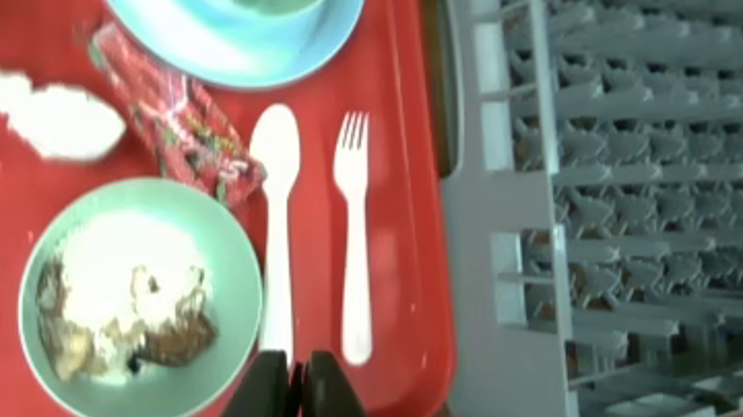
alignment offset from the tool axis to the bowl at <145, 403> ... left by 8.0 cm / down by 19.8 cm
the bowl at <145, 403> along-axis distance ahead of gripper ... 18.0 cm
